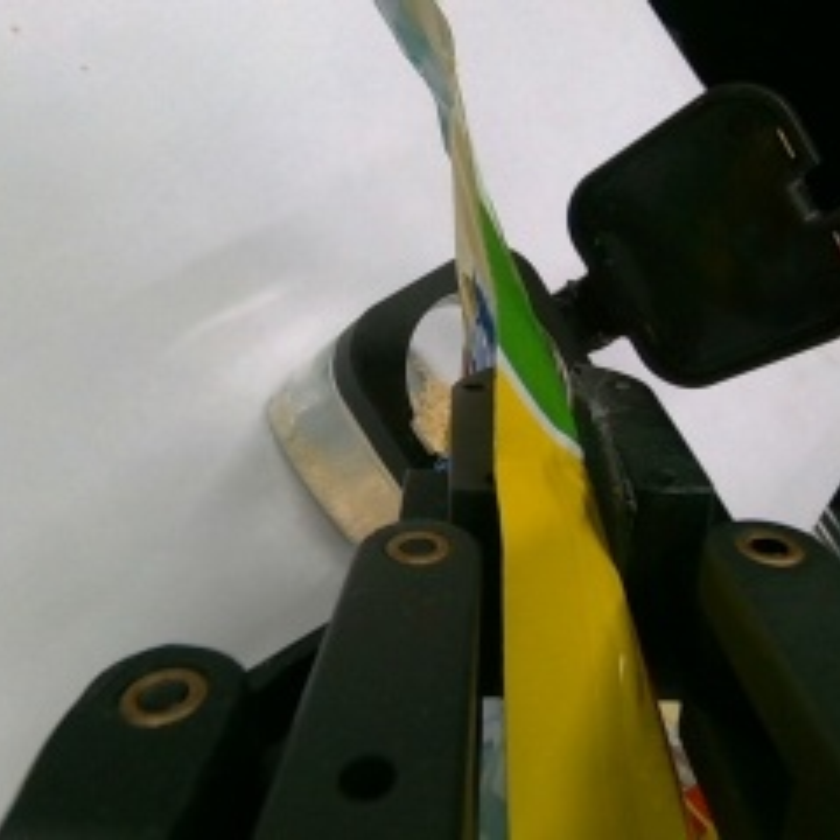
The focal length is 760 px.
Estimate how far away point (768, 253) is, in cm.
20.2
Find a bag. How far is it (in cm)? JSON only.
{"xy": [551, 593], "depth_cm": 8.0}
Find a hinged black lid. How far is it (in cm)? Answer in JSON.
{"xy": [719, 239], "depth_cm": 20.8}
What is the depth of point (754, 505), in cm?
39.0
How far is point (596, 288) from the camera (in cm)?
23.9
